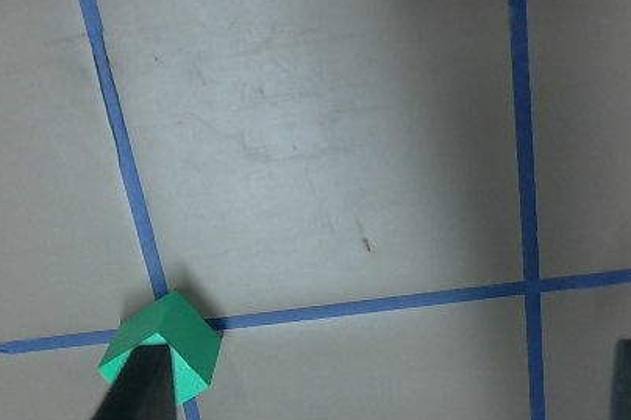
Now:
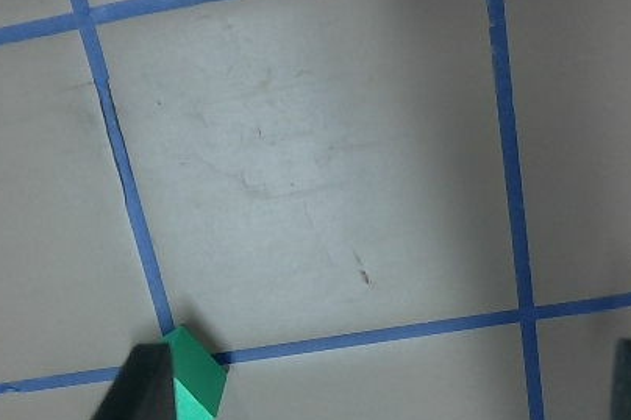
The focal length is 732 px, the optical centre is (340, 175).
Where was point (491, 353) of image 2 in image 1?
[493, 325]
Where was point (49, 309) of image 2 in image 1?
[38, 271]
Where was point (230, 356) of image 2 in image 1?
[225, 322]
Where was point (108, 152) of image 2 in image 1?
[102, 108]
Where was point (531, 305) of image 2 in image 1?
[536, 277]
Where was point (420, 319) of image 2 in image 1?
[422, 289]
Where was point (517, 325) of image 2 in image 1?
[521, 297]
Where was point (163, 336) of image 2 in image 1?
[156, 301]
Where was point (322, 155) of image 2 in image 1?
[326, 118]
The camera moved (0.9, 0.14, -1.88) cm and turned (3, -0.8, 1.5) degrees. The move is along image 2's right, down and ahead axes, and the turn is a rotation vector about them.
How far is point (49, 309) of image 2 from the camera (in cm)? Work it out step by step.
In image 1: (38, 271)
Lens distortion: small
Without the rotation = (38, 271) rotated by (-3, 0.8, -1.5) degrees = (50, 317)
Shift in y = 317 - 309 = 8 px, too small to triangulate
Depth by eye ≈ 49.1 cm
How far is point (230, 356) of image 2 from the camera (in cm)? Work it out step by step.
In image 1: (225, 322)
Lens distortion: small
Without the rotation = (225, 322) rotated by (-3, 0.8, -1.5) degrees = (239, 365)
Shift in x = 239 - 230 = 9 px, too small to triangulate
Depth by eye ≈ 50.0 cm
